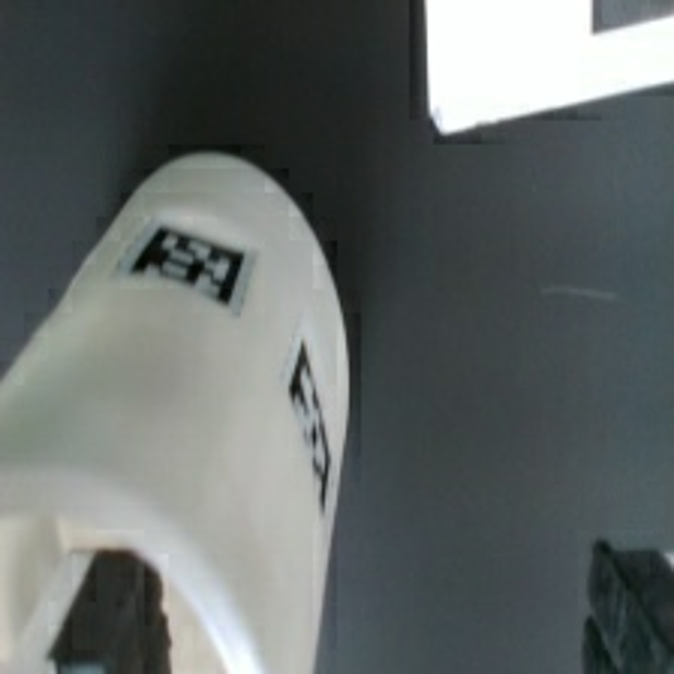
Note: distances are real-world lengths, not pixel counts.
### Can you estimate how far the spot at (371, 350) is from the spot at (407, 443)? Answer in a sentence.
A straight line from the spot at (407, 443) to the spot at (371, 350) would be 24 millimeters long.

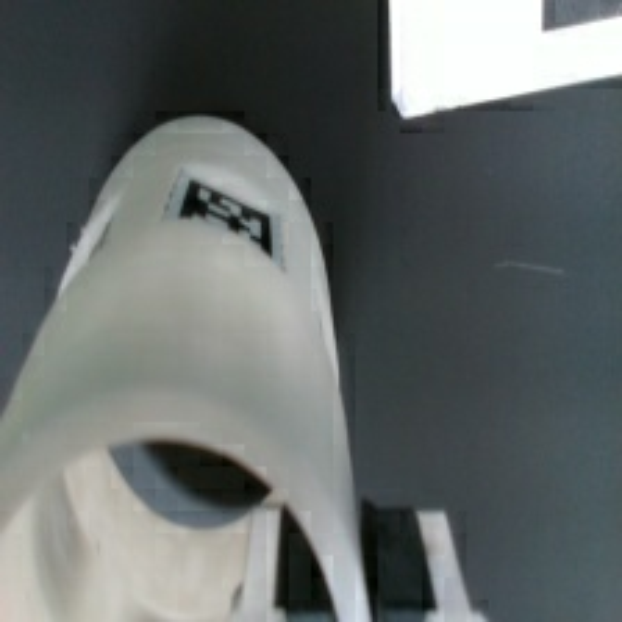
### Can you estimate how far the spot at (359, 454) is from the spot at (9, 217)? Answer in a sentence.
A straight line from the spot at (9, 217) to the spot at (359, 454) would be 137 millimeters long.

